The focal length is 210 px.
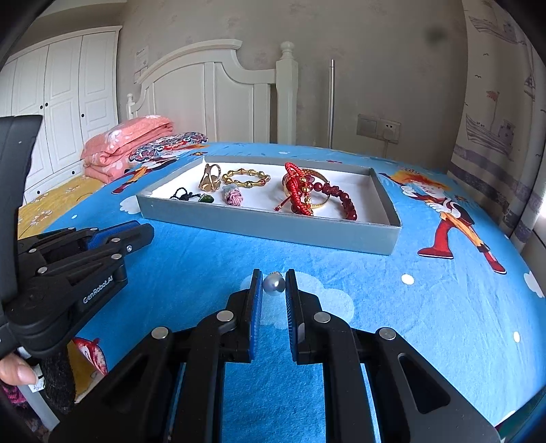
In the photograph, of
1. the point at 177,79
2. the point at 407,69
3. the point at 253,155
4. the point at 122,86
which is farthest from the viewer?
the point at 122,86

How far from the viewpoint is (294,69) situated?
68.4 cm

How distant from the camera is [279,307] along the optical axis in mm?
135

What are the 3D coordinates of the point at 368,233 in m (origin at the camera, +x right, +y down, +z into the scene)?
(0.080, 0.007, 0.166)

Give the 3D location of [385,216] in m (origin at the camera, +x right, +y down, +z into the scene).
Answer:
(0.119, -0.010, 0.204)

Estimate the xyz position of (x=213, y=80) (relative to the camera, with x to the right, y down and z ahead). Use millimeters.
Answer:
(-311, -744, 859)

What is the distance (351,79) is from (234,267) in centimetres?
84.1

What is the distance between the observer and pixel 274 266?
169 mm

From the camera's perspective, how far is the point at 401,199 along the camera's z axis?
279 millimetres

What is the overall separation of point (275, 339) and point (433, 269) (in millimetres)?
158

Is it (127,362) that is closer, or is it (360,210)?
(127,362)

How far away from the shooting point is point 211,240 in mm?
198

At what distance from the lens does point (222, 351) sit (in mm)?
63

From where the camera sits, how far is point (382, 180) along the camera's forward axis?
1.130 feet

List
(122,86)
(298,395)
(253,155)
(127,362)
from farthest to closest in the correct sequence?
(122,86) → (253,155) → (298,395) → (127,362)

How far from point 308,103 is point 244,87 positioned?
0.308 m

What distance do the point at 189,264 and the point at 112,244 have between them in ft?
0.233

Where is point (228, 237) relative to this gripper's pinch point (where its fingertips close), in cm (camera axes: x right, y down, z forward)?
(-4.6, -2.5, 7.3)

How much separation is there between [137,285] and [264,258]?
0.373 ft

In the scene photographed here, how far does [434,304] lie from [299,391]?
0.402ft

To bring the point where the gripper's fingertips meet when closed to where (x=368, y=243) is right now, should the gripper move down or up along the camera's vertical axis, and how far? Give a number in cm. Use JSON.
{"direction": "up", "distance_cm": 2.1}

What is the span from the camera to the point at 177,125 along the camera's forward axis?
1.117 meters

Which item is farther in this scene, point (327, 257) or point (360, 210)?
point (360, 210)

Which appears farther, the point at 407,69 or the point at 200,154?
the point at 407,69

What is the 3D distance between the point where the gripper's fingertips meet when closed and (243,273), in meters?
0.042

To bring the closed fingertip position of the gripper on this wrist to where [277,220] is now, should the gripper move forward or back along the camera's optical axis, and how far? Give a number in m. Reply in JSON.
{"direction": "forward", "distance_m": 0.052}

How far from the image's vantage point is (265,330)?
12.1 centimetres
